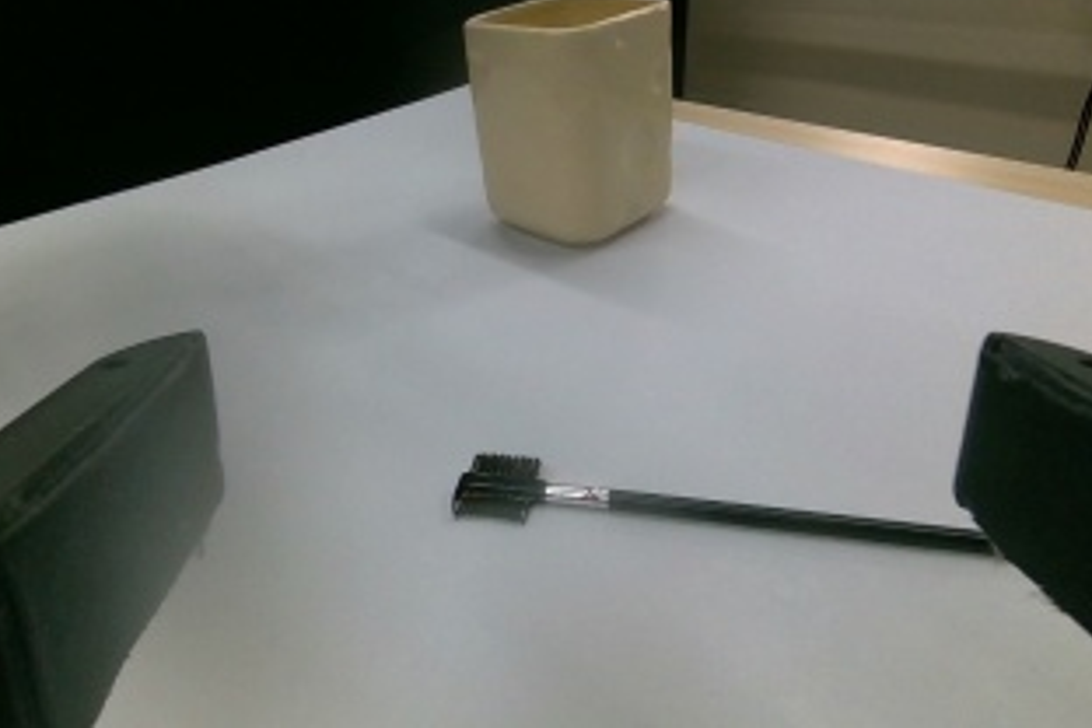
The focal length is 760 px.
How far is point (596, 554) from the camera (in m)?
0.22
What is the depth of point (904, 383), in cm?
27.0
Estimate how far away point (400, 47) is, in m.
0.98
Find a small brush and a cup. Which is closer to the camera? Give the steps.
Small brush: at (498, 491), depth ≈ 24.2 cm
Cup: at (572, 50), depth ≈ 33.3 cm
Compare the depths: 24.2 < 33.3
Closer: small brush
